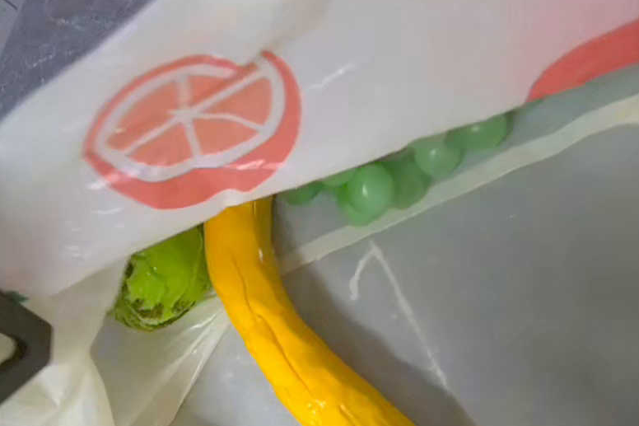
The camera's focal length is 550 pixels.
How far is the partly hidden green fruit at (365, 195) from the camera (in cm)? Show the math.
Actual size ≈ 2.4 cm
Opposite edges: (344, 217), (389, 172)
Size in pixels = sqrt((389 - 344)^2 + (217 - 172)^2) = 64 px
Depth = focal length * actual size / size in pixels = 550 * 2.4 / 64 = 20.6 cm
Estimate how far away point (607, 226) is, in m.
0.193
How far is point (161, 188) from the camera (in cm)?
15.4
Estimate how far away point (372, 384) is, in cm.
22.0
